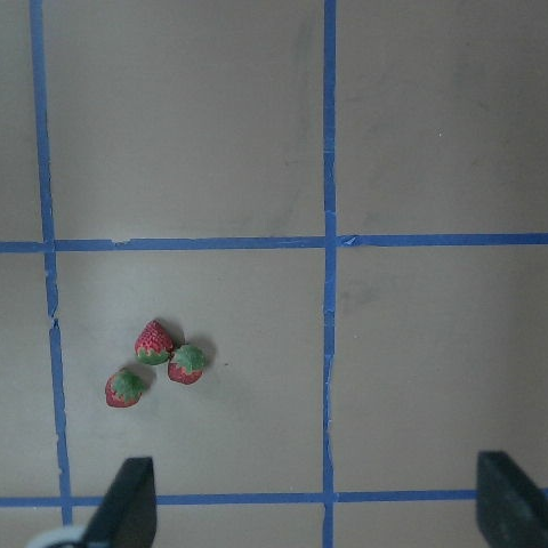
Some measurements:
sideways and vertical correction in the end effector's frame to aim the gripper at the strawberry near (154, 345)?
114 millimetres left, then 30 millimetres down.

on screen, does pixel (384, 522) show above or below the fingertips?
Below.

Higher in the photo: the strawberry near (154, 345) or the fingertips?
The strawberry near (154, 345).

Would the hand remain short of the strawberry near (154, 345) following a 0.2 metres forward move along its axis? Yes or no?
Yes.

